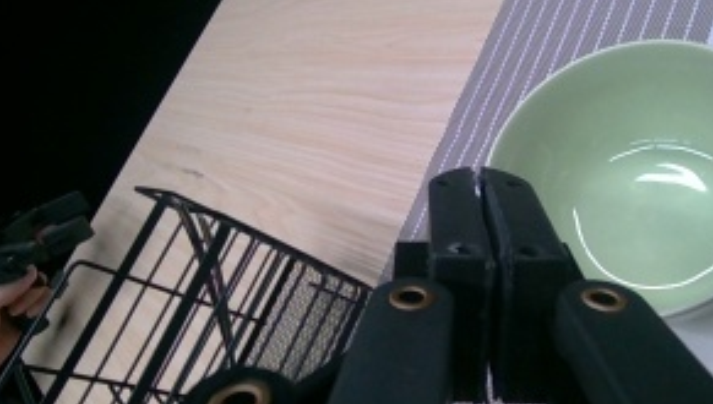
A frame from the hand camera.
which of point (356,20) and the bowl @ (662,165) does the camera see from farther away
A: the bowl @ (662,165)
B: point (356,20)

B

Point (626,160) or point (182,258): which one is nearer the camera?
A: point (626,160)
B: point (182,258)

A

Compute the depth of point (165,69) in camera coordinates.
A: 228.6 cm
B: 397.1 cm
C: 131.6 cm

C

